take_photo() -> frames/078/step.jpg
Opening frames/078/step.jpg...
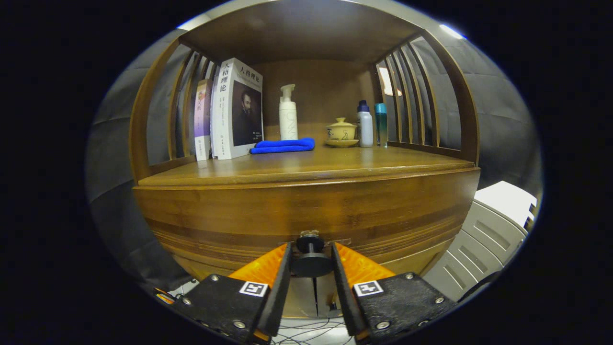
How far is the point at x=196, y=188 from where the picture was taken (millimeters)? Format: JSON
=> {"value_mm": 131}
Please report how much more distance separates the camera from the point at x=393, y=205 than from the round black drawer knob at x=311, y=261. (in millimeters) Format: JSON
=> {"value_mm": 33}
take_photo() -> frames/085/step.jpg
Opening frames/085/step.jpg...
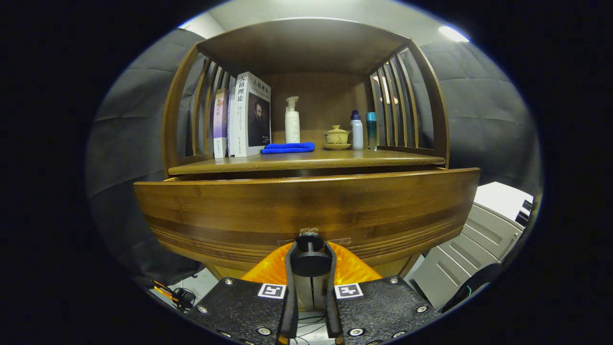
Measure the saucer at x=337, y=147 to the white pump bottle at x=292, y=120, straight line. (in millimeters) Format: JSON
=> {"value_mm": 158}
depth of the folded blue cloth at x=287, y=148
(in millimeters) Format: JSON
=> {"value_mm": 403}
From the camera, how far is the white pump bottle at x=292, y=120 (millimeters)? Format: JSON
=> {"value_mm": 426}
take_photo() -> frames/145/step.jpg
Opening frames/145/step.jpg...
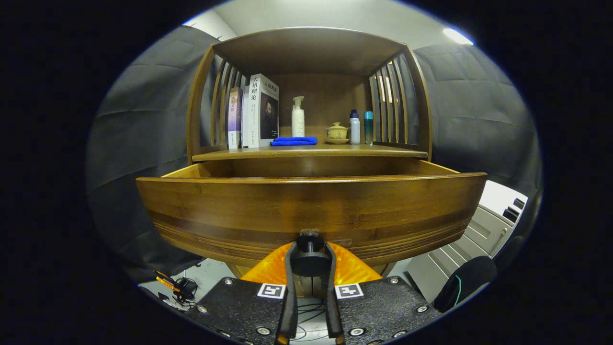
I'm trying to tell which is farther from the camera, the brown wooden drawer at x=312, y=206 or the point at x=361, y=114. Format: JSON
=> {"value": "point at x=361, y=114"}
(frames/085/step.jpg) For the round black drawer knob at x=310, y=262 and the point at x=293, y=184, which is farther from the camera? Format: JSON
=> {"value": "point at x=293, y=184"}
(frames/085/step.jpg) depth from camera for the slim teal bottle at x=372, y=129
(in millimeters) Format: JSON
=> {"value_mm": 455}
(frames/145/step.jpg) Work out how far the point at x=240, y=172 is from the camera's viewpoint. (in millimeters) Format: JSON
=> {"value_mm": 422}
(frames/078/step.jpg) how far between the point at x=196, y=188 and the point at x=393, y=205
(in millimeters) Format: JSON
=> {"value_mm": 207}
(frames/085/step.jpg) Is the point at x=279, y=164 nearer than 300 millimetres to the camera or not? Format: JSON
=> {"value": true}
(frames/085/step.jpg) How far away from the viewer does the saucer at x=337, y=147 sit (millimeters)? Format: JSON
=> {"value_mm": 435}
